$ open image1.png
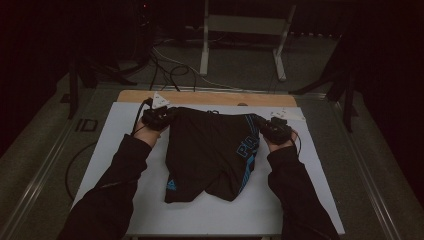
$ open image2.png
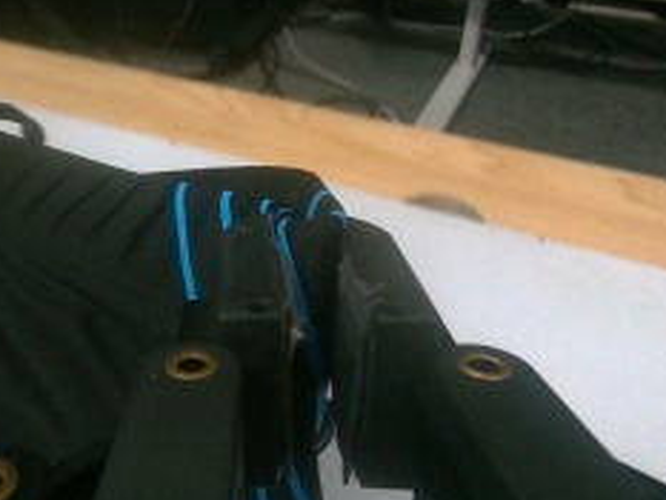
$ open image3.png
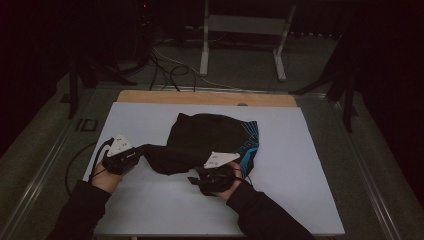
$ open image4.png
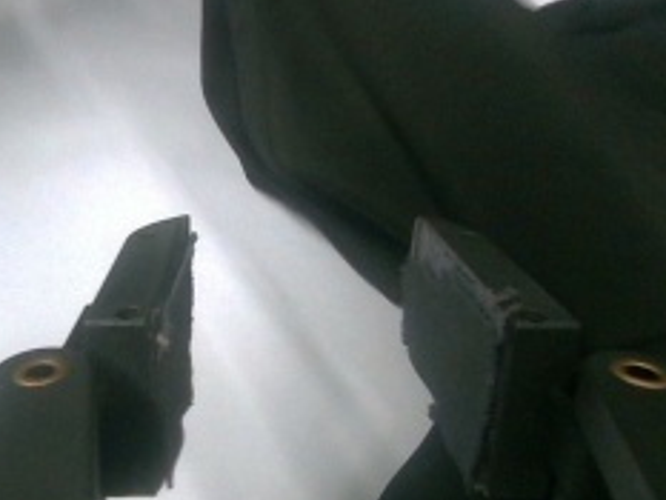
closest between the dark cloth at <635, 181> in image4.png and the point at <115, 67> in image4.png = the dark cloth at <635, 181> in image4.png
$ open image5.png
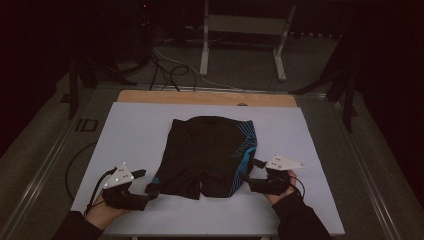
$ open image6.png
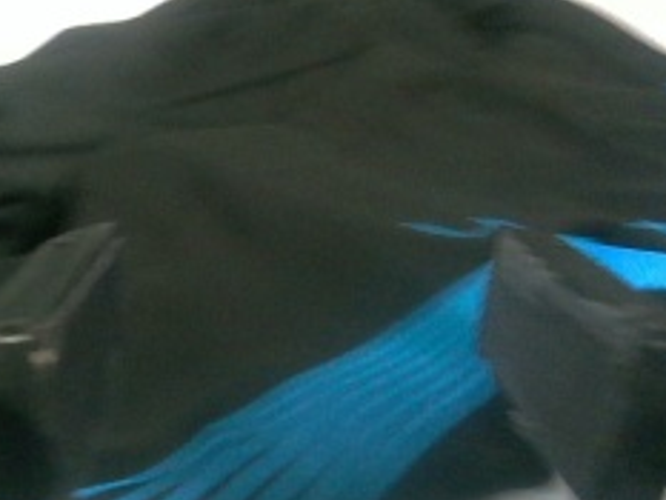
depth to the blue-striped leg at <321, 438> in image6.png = 15.9 cm
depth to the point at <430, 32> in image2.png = 183.0 cm
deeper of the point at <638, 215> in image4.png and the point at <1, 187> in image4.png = the point at <1, 187> in image4.png
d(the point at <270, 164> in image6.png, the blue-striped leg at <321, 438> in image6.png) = 12.4 cm
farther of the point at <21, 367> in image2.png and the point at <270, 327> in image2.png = the point at <21, 367> in image2.png
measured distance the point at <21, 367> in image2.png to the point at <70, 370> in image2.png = 1.9 cm
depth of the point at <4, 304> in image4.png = 17.0 cm
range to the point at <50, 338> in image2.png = 23.3 cm
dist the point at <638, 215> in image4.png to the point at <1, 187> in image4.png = 19.0 cm
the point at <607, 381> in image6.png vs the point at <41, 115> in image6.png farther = the point at <41, 115> in image6.png
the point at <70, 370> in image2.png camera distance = 22.4 cm
